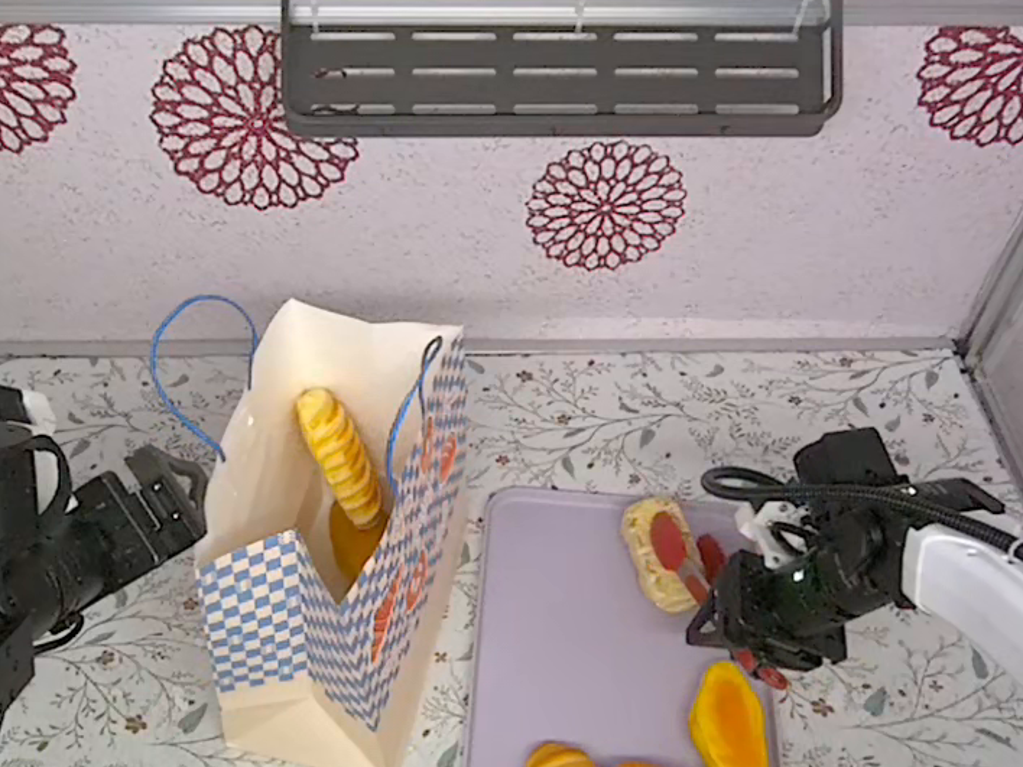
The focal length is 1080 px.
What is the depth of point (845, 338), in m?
1.28
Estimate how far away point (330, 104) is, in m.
1.05
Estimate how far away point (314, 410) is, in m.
0.93
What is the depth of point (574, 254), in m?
1.21
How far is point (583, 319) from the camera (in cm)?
127.8
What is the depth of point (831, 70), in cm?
93.1
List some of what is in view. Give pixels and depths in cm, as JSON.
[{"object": "checkered paper bread bag", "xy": [330, 575], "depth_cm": 73.2}, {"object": "yellow orange oval bread", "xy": [727, 717], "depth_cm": 91.3}, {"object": "yellow braided fake bread", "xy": [337, 447], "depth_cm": 94.3}]
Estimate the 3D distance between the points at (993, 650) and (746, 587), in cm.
23.0
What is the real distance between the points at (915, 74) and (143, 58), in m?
0.73
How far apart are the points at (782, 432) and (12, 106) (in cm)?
85.8
